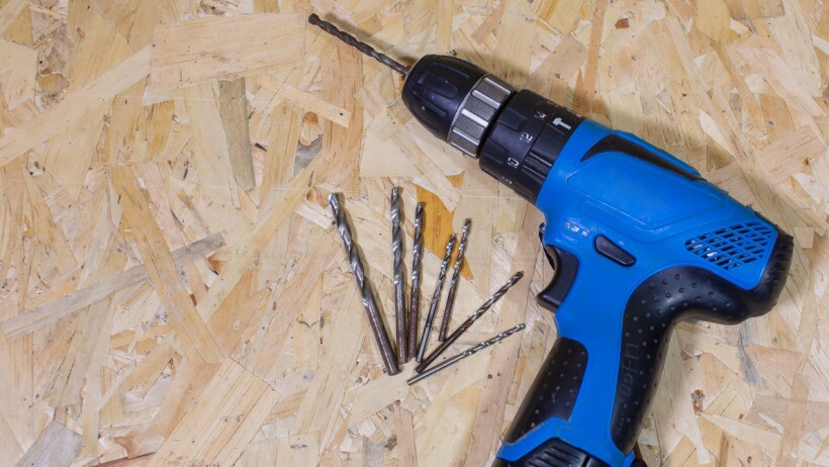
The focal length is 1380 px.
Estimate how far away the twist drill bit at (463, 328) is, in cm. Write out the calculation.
Opposite edges: (416, 372), (523, 270)
True span ≈ 7.1 cm
Span in pixels = √((523 - 416)² + (372 - 270)²) = 148 px
Distance = focal length × true span / span in pixels = 1380 × 7.1 / 148 = 66.2 cm
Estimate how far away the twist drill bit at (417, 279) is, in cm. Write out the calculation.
Opposite edges: (420, 202), (412, 358)
True span ≈ 7.6 cm
Span in pixels = √((420 - 412)² + (358 - 202)²) = 156 px
Distance = focal length × true span / span in pixels = 1380 × 7.6 / 156 = 67.2 cm
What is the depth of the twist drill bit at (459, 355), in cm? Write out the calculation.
Opposite edges: (407, 383), (525, 324)
True span ≈ 6.3 cm
Span in pixels = √((525 - 407)² + (383 - 324)²) = 132 px
Distance = focal length × true span / span in pixels = 1380 × 6.3 / 132 = 65.9 cm
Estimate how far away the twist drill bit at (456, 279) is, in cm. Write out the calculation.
Opposite edges: (468, 218), (441, 342)
True span ≈ 6.1 cm
Span in pixels = √((468 - 441)² + (342 - 218)²) = 127 px
Distance = focal length × true span / span in pixels = 1380 × 6.1 / 127 = 66.3 cm
